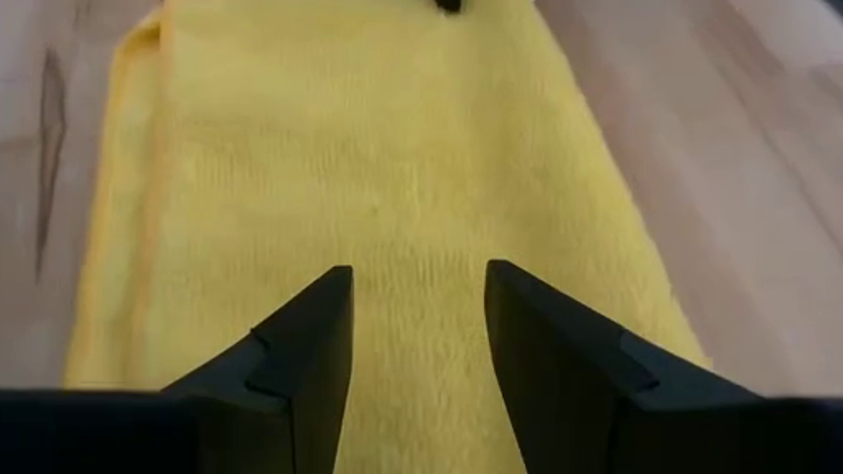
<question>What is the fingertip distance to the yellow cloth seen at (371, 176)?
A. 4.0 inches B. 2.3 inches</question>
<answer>B</answer>
